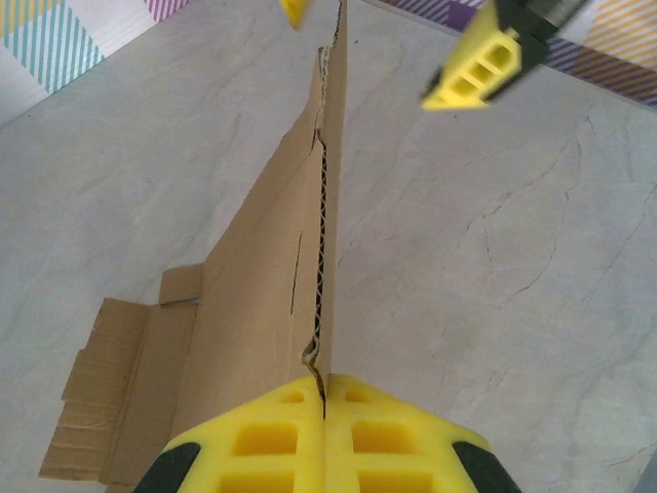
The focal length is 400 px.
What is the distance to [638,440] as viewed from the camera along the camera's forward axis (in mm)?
256

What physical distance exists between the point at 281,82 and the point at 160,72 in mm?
169

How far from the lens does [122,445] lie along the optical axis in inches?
11.33

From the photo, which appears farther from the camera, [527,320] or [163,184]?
[163,184]

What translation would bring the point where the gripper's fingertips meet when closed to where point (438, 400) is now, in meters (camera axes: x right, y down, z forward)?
(0.081, 0.072, 0.191)

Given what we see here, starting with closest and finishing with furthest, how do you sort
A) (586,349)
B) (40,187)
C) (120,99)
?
(586,349)
(40,187)
(120,99)

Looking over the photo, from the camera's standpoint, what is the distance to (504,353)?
29.3 cm

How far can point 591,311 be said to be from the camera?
0.978 ft

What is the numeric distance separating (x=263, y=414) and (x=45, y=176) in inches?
19.58

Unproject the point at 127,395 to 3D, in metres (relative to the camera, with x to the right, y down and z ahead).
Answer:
(-0.149, 0.113, 0.305)

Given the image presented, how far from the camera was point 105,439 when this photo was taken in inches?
11.35

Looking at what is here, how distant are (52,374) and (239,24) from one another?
472 millimetres

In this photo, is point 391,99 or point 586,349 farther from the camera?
point 391,99

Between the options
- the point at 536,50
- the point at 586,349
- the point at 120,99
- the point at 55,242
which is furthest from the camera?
the point at 120,99

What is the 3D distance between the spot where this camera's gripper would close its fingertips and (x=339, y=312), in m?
0.23

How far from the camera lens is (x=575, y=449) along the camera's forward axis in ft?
0.85

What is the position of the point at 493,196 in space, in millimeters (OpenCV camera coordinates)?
(152, -46, 357)

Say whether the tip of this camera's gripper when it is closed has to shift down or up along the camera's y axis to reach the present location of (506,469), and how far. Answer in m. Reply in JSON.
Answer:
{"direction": "down", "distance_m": 0.109}

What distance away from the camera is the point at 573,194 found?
1.140 ft

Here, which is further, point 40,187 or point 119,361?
point 40,187

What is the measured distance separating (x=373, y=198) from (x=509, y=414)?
0.20m

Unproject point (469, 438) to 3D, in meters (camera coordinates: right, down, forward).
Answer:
(0.024, 0.031, 0.065)

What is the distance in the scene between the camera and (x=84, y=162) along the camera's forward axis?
0.45 metres

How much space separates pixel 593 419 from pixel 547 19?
0.815ft

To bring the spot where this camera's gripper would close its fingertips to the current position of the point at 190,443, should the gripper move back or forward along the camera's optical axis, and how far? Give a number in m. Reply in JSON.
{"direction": "back", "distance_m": 0.030}

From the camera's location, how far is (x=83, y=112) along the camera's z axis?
0.50 metres

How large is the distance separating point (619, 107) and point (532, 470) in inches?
13.56
